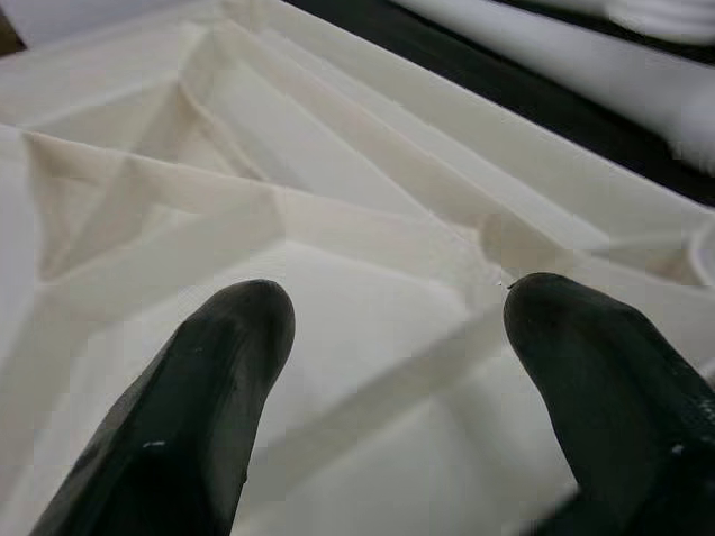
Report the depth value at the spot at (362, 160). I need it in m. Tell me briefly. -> The depth of the spot at (362, 160) is 0.206 m.
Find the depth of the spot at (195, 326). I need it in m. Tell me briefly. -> The distance from the camera to the spot at (195, 326) is 0.073 m.
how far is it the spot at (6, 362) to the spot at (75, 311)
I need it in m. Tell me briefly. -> The spot at (75, 311) lies at a distance from the spot at (6, 362) of about 0.025 m.
